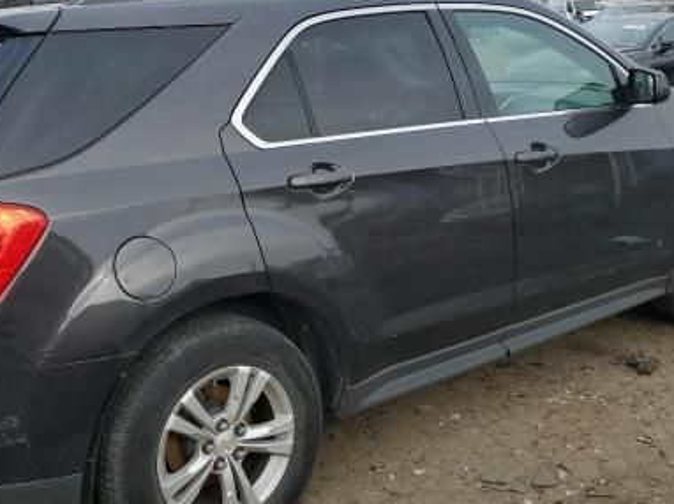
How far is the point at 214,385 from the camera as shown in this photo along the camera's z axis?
2820 mm

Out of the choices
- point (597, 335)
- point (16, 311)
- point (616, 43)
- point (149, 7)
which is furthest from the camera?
point (616, 43)

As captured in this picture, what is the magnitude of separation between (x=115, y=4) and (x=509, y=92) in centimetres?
162

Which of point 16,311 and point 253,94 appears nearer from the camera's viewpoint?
point 16,311

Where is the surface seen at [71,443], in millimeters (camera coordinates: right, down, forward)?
(-734, 530, 2524)

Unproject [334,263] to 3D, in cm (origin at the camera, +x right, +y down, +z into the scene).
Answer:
(-1, 4, 297)

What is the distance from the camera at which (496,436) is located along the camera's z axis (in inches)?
146

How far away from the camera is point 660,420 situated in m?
3.84

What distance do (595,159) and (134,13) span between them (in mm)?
2012

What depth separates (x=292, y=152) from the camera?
2.94m

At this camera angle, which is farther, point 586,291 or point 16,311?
point 586,291

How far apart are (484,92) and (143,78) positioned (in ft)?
4.63

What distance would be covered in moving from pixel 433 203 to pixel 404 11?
74 centimetres

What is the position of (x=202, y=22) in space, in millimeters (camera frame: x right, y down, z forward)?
(-423, -721, 2897)

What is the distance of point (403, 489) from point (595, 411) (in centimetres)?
105

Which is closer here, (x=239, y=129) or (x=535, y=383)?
(x=239, y=129)

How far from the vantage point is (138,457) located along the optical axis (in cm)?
260

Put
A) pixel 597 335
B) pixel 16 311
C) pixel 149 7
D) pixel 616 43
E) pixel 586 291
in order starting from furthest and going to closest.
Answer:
1. pixel 616 43
2. pixel 597 335
3. pixel 586 291
4. pixel 149 7
5. pixel 16 311

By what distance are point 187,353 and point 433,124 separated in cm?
130

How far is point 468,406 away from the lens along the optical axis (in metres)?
3.99

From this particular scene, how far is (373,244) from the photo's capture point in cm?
307

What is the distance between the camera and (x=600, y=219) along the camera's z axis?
153 inches

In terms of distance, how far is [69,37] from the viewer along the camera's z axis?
2.65 m
